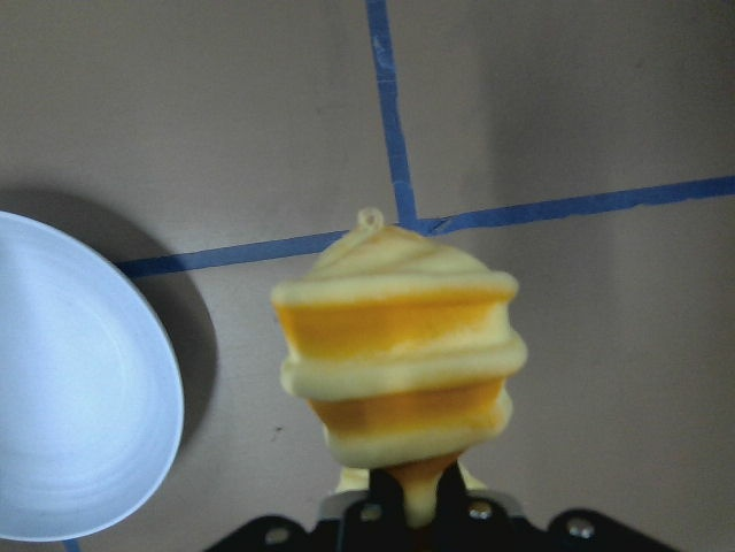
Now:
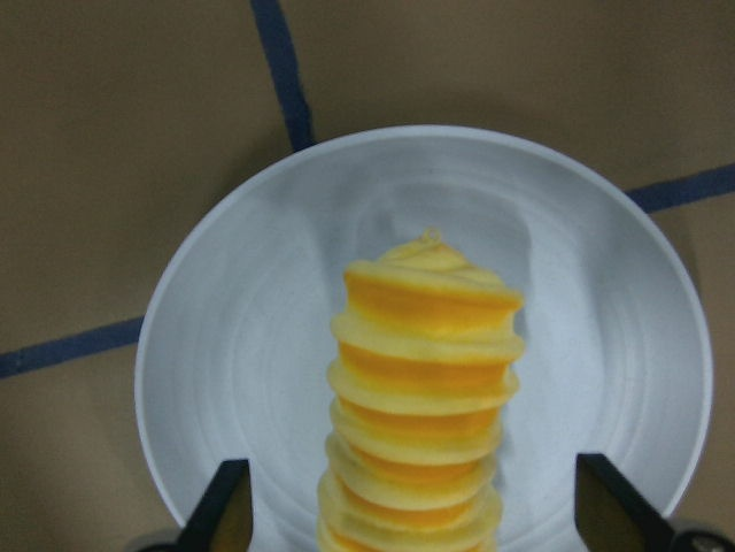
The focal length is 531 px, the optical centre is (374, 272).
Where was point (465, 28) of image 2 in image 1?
[48, 146]
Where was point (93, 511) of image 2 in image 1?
out of view
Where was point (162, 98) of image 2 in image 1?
out of view
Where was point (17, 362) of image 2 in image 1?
out of view
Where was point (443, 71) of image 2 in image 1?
[37, 170]
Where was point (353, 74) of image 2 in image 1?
out of view
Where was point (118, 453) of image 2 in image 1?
out of view
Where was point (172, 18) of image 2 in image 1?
out of view
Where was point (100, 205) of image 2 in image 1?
out of view
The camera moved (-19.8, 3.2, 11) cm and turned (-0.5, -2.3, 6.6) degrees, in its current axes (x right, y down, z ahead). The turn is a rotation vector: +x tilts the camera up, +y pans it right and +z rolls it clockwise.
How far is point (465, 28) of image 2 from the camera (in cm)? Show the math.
In image 1: (48, 146)
Lens distortion: small
With the camera's turn undone = (48, 146) rotated by (0.5, 2.3, -6.6) degrees = (64, 180)
Shift in x = 64 - 465 = -401 px
Pixels from centre = 64 - 374 = -310 px
Depth = (focal length · move right - pixels from centre · move ahead) / shift = (531 · (-19.8) - (-310) · 11) / (-401) = (-10513.8 - (-3410)) / (-401) = -7103.8 / (-401) = 17.7 cm
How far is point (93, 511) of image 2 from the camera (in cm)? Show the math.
In image 1: out of view, so can't triangulate
Estimated depth ≈ 23.4 cm
